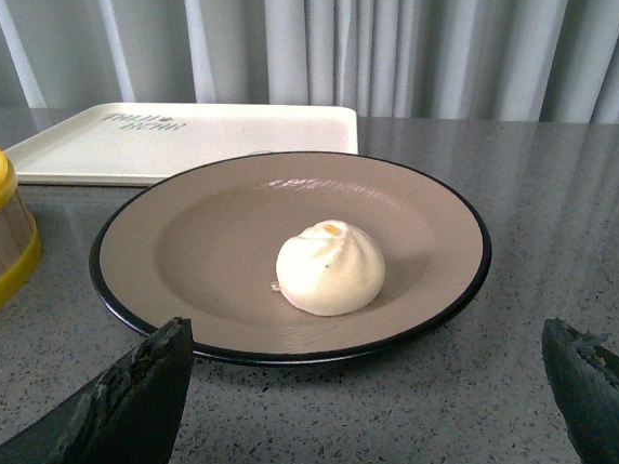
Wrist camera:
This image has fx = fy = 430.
<question>Does the point at 37,179 appear deeper in the image than the white pleated bun at 330,267?
(1) No
(2) Yes</question>
<answer>2</answer>
<question>Q: distance between the white pleated bun at 330,267 and the point at 37,179?
(1) 17.4 centimeters
(2) 25.0 centimeters
(3) 35.8 centimeters</question>
<answer>3</answer>
<question>what is distance of the point at 152,2 to the camera
(1) 25.0 centimeters
(2) 39.3 centimeters
(3) 61.8 centimeters</question>
<answer>3</answer>
<question>Quick check: how far is the point at 456,375 from the point at 189,241?
(1) 18.3 centimeters
(2) 37.0 centimeters</question>
<answer>1</answer>
<question>between the point at 321,199 and the point at 456,375 which is further from camera
(1) the point at 321,199
(2) the point at 456,375</question>
<answer>1</answer>
<question>I need the actual distance from the point at 575,93 to the point at 516,305, not the on-screen one.
(1) 78.6 centimeters
(2) 50.1 centimeters</question>
<answer>2</answer>
<question>Camera distance of the point at 516,305?
(1) 52.9 centimeters
(2) 26.6 centimeters</question>
<answer>2</answer>
